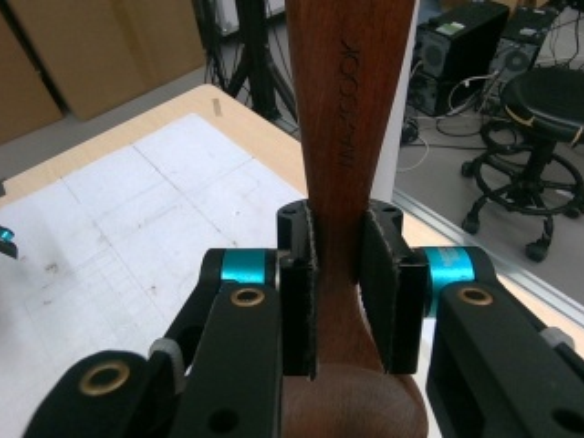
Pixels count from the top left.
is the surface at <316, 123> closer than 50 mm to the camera Nope
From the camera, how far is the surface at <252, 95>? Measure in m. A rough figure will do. 1.60 m
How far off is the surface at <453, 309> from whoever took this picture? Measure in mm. 64 mm
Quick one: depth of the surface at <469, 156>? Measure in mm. 1587 mm
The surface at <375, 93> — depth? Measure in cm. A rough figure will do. 8 cm
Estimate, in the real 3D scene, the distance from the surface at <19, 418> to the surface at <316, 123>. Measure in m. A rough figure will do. 0.50 m
